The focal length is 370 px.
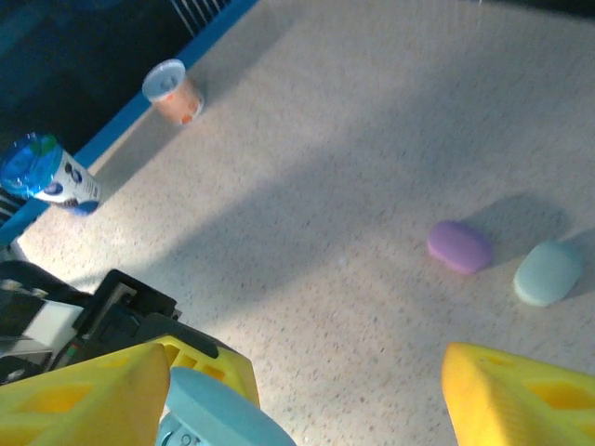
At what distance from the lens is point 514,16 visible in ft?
1.561

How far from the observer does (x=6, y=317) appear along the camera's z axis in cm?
13.5

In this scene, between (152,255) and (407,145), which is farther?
(152,255)

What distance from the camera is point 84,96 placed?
617 millimetres

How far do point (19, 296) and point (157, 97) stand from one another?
0.455 meters

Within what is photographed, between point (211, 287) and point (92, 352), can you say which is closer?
point (92, 352)

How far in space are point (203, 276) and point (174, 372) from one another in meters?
0.312

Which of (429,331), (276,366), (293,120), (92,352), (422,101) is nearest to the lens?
(92,352)

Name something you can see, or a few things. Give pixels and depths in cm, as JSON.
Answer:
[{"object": "small cup", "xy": [171, 90], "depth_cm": 52.6}, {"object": "closed purple case", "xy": [459, 246], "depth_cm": 34.1}, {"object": "pale mint case", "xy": [548, 272], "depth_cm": 30.8}]

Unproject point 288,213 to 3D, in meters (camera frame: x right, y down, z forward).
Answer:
(-0.012, -0.017, 0.447)

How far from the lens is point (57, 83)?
1.904 ft

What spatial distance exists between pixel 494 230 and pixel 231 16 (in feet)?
2.019

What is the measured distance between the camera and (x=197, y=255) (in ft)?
1.509

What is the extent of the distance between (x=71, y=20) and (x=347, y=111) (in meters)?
0.449

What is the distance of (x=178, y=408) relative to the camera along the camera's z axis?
5.19 inches

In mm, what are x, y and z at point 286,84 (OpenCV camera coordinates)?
(-18, -217, 552)

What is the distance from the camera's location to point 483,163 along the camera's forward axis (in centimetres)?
39.8

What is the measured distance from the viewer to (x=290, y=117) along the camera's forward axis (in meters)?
0.518
